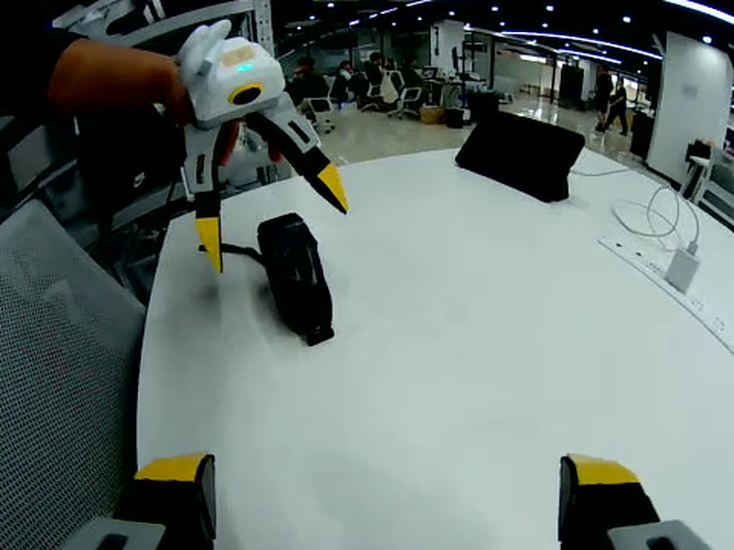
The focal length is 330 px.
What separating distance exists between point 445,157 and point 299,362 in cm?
57.3

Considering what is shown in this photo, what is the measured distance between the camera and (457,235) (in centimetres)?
38.9

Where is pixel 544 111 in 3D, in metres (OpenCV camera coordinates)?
(3.014, -2.936, 4.539)

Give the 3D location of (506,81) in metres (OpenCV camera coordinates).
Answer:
(2.436, -3.550, 4.743)

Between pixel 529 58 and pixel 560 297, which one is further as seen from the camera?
pixel 529 58

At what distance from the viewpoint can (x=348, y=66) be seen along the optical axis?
4880 mm

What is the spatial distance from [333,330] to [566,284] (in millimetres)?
245

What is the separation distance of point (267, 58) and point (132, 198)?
39.78 inches

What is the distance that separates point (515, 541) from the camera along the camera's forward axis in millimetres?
124

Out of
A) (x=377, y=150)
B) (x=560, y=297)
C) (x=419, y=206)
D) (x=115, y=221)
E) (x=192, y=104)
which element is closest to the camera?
(x=192, y=104)

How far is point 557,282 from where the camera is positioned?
0.304m

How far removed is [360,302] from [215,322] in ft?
0.480

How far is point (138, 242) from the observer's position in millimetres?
1254

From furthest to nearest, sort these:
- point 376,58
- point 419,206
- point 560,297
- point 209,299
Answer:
1. point 376,58
2. point 419,206
3. point 209,299
4. point 560,297

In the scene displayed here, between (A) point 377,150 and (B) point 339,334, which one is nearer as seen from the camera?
(B) point 339,334

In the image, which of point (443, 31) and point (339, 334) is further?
point (443, 31)

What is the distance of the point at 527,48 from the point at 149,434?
688.7 cm

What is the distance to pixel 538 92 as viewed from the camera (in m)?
4.746

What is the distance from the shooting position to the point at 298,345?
26.5 cm

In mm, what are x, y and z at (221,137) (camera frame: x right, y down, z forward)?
(-130, -126, 254)

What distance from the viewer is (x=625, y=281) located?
0.979ft

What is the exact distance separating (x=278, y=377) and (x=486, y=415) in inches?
6.22

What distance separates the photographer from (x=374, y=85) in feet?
15.470
